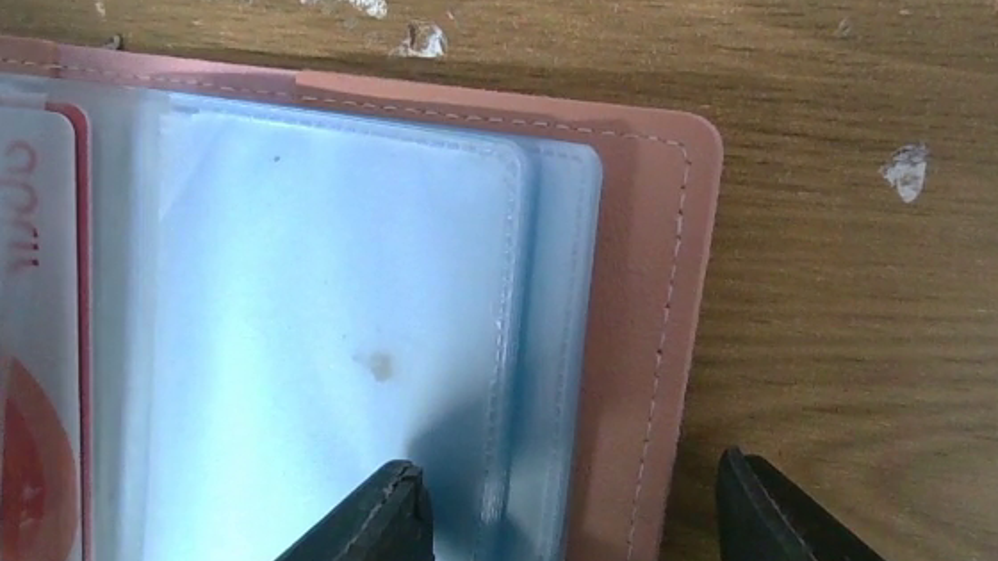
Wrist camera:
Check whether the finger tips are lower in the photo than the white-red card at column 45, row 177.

Yep.

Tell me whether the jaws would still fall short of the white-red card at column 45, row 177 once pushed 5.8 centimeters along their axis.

Nope.

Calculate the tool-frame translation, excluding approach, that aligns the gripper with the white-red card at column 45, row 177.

You'd move 3.0 inches left and 1.5 inches up.

